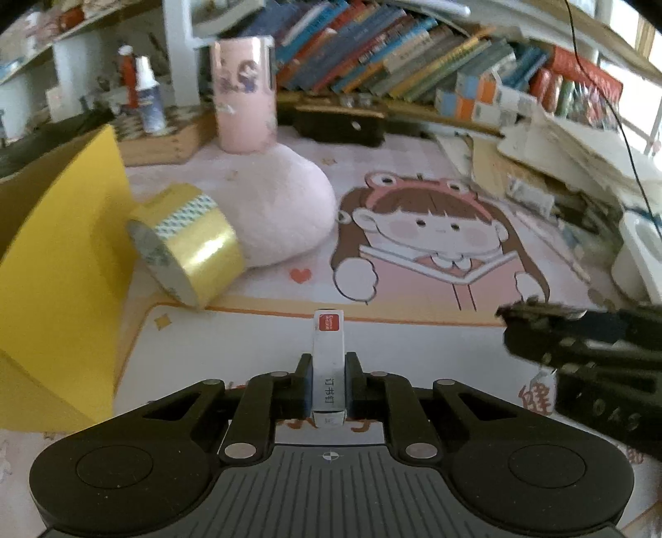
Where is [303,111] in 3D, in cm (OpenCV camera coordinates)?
(-4.3, -24.9, 39.3)

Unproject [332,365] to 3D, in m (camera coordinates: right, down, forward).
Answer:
(0.000, 0.035, 0.135)

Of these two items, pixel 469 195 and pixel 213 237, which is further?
pixel 469 195

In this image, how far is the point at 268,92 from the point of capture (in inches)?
13.79

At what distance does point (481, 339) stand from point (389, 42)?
51.4 cm

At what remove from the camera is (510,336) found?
0.503 feet

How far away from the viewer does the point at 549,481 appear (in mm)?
40

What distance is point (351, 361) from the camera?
0.124 metres

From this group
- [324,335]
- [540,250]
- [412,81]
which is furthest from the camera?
[412,81]

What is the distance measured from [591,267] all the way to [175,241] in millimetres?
416

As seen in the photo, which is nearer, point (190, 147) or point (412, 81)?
point (190, 147)

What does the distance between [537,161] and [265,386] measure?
50.5 centimetres

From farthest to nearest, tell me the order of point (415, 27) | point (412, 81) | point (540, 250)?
1. point (412, 81)
2. point (415, 27)
3. point (540, 250)

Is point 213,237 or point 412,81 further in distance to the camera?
point 412,81

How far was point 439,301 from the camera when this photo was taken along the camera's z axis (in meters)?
0.235

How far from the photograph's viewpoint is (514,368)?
19.5 cm

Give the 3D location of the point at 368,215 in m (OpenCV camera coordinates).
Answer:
(0.036, -0.071, 0.305)

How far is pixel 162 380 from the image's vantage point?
0.178 meters

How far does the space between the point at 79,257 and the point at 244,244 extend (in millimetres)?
119

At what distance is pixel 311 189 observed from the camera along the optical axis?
0.214 metres

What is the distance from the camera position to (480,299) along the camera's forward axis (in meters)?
0.238

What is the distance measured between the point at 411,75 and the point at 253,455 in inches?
23.97

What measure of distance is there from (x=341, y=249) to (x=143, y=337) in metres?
0.179
